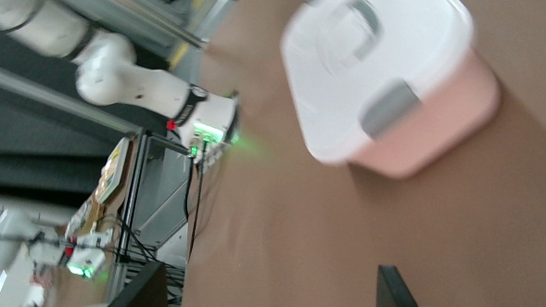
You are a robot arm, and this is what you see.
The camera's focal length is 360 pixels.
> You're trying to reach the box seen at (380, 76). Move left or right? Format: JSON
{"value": "right"}
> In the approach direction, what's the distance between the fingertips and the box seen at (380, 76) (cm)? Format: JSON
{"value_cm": 22.9}
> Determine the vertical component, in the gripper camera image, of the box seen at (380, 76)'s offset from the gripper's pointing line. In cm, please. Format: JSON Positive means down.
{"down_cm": -10.4}
